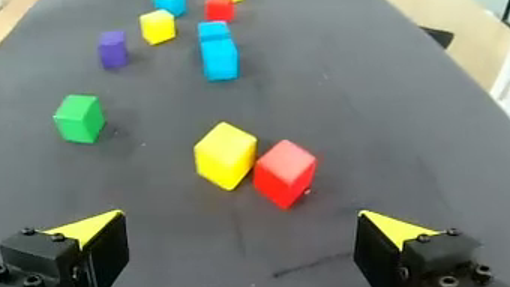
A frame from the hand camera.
How much is the distance from the green cube at <78, 119> to the red cube at <284, 169>?
[1] 4 inches [2] 7 inches
2
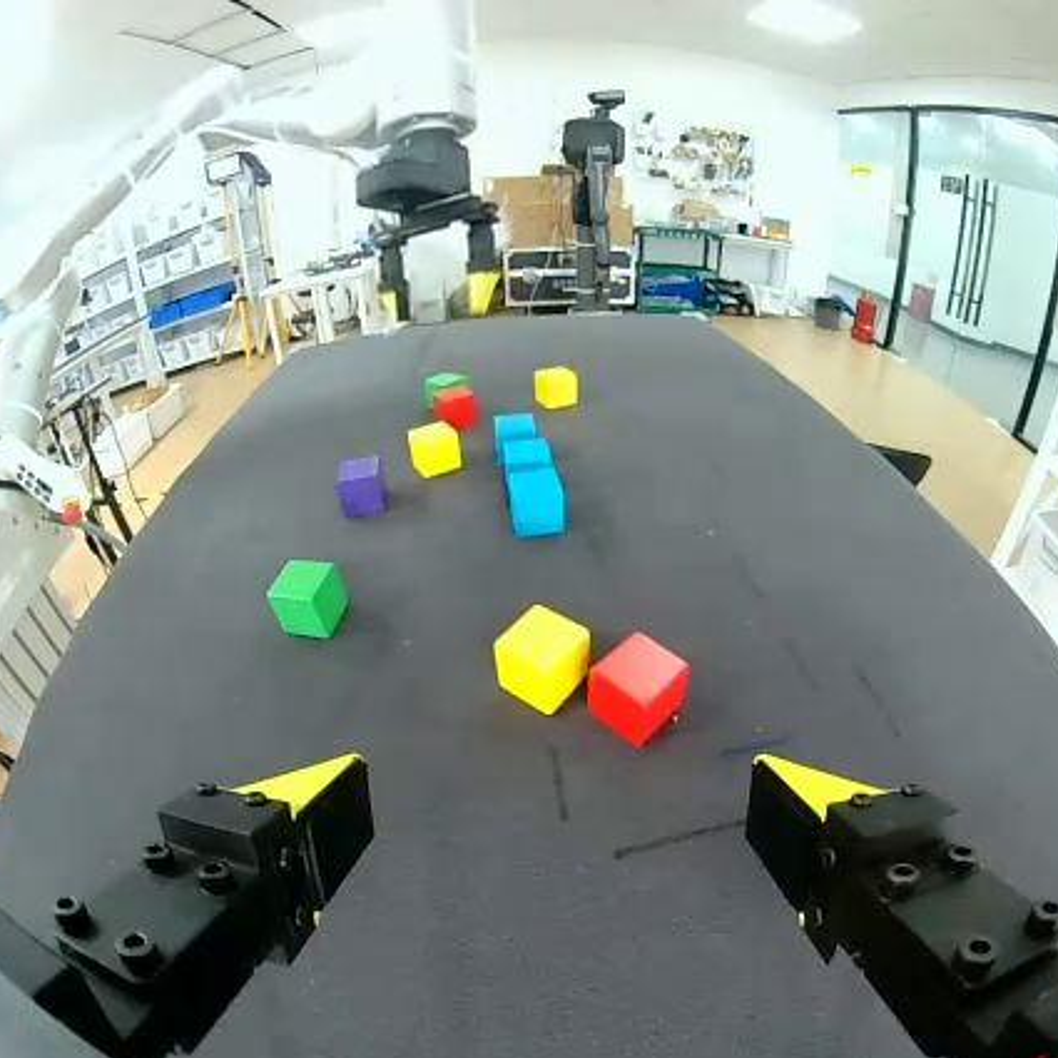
How much is the distance from the green cube at <309, 591> to the yellow cube at <543, 653>?
[1] 3 inches [2] 5 inches
2
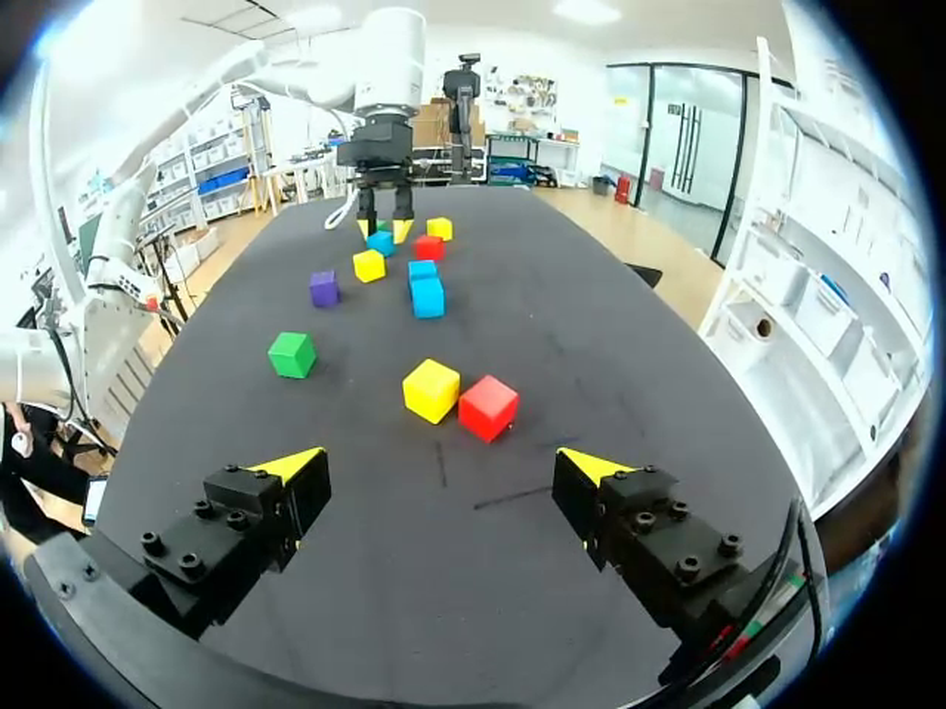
How much is the distance from the yellow cube at <432, 387> to the purple cube at <322, 287>?
[1] 14 inches [2] 8 inches
2
